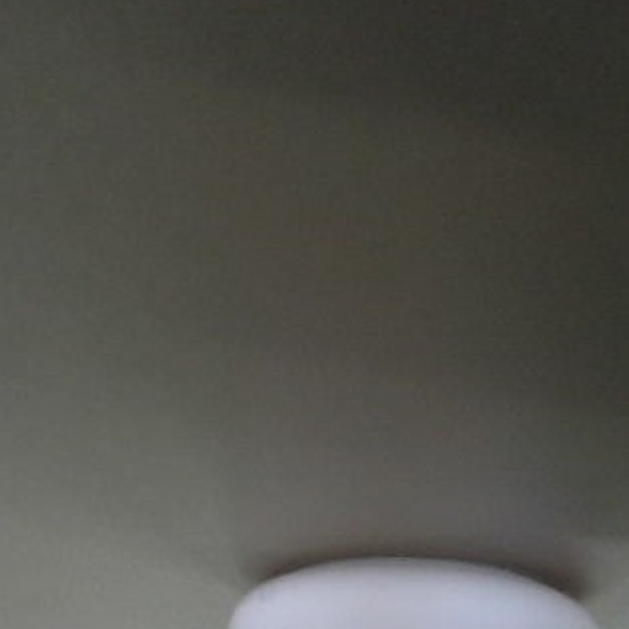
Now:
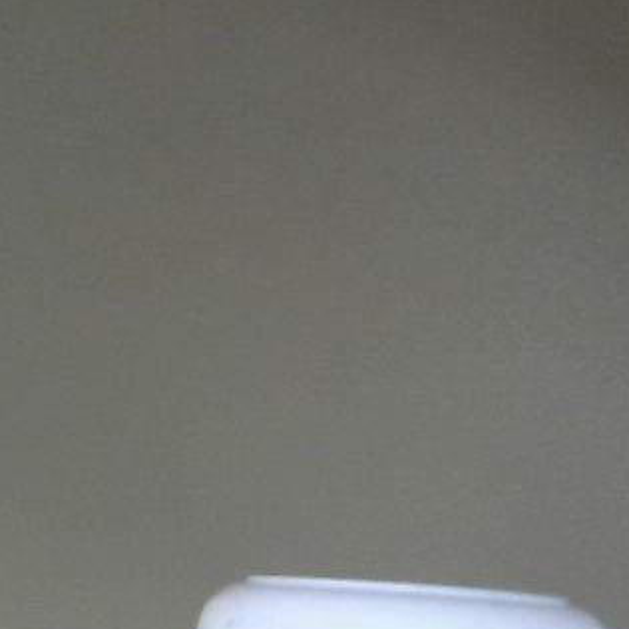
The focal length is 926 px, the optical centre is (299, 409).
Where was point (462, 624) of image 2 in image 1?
moved
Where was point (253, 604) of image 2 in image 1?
moved
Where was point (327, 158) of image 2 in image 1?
out of view
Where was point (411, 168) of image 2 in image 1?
out of view
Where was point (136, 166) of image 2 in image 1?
out of view
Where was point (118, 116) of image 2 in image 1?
out of view
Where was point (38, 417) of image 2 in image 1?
out of view
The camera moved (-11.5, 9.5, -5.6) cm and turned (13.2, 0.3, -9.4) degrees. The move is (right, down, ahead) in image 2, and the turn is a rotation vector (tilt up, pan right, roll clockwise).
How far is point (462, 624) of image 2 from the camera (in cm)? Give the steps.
In image 1: it moved, so can't triangulate
Depth by eye ≈ 11.9 cm
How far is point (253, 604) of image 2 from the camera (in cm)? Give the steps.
In image 1: it moved, so can't triangulate
Depth by eye ≈ 12.7 cm
